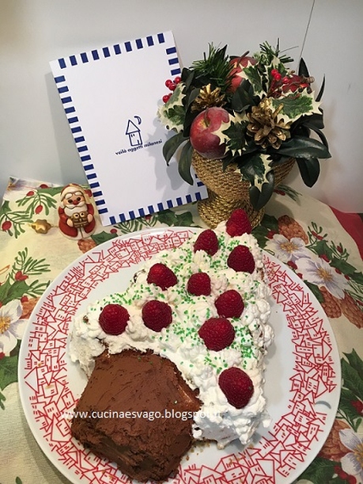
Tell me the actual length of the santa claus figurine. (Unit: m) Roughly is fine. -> ~0.07 m
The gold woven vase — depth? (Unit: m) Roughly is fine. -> ~0.88 m
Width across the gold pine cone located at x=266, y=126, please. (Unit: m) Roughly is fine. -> ~0.05 m
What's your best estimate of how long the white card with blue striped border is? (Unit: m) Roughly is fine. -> ~0.22 m
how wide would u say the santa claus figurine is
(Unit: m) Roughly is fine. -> ~0.04 m
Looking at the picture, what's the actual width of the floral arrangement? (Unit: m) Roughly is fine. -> ~0.19 m
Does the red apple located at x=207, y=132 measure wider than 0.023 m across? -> yes
